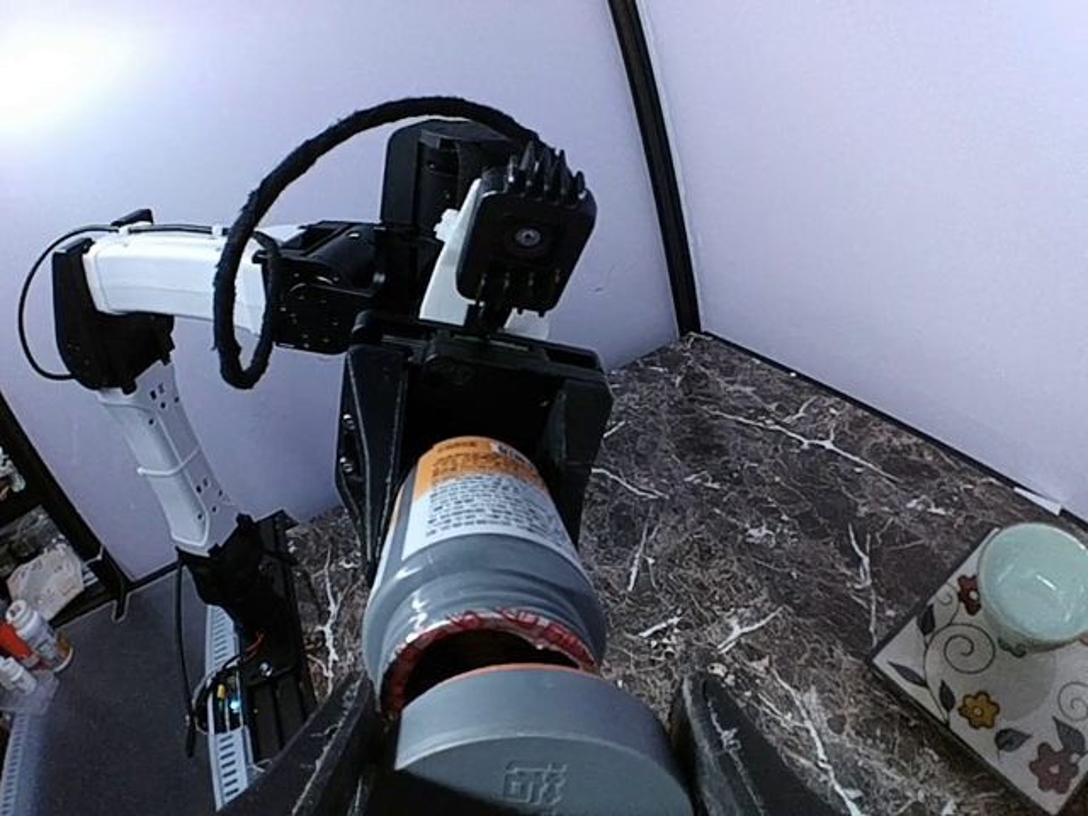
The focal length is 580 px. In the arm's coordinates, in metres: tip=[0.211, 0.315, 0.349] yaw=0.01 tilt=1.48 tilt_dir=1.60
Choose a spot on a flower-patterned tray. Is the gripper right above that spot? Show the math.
Flower-patterned tray: at (995, 696)
Where the gripper would land: (529, 705)
Error right in the image ≈ 0.280 m
Error up in the image ≈ 0.098 m
Image right, in the arm's axes = (cos(yaw), sin(yaw)) = (cos(0.01), sin(0.01)) = (1.000, 0.010)
Image up, in the arm's axes = (-sin(yaw), cos(yaw)) = (-0.010, 1.000)
Move = error right · image right + error up · image up = 0.280 · (1.000, 0.010) + 0.098 · (-0.010, 1.000) = (0.279, 0.101) m
Target = tip + move = (0.211, 0.315) + (0.279, 0.101) = (0.490, 0.416) m
Length of the move = √(0.279² + 0.101²) = 0.297 m
Lined up (within 0.02 m)? 0.297 ≥ 0.02, so no
